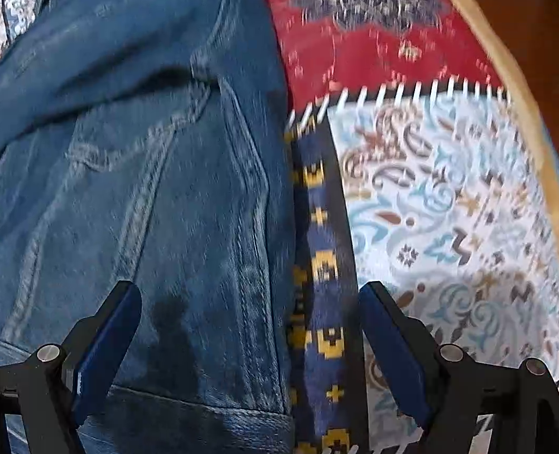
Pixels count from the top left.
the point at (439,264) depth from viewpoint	12 cm.
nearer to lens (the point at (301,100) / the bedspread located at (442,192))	The bedspread located at (442,192).
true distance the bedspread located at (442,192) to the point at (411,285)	4 cm.
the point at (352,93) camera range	15 cm.
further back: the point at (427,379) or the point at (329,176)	The point at (329,176).
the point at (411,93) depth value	15 cm.
